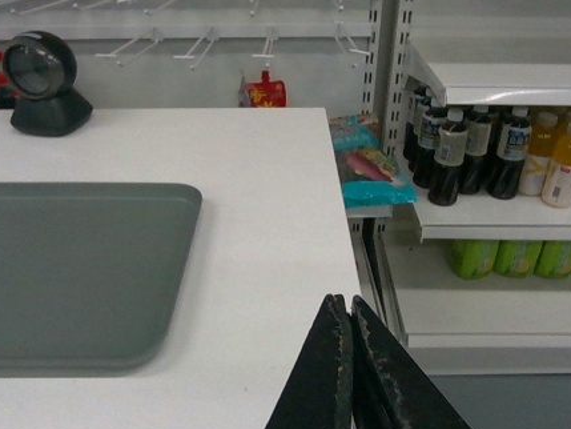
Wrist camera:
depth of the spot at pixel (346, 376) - 8 centimetres
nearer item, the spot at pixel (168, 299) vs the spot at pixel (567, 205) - the spot at pixel (168, 299)
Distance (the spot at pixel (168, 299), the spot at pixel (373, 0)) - 95 centimetres
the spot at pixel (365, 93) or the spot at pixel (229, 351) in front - the spot at pixel (229, 351)
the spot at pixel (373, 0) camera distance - 118 centimetres
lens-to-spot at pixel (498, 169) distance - 115 centimetres
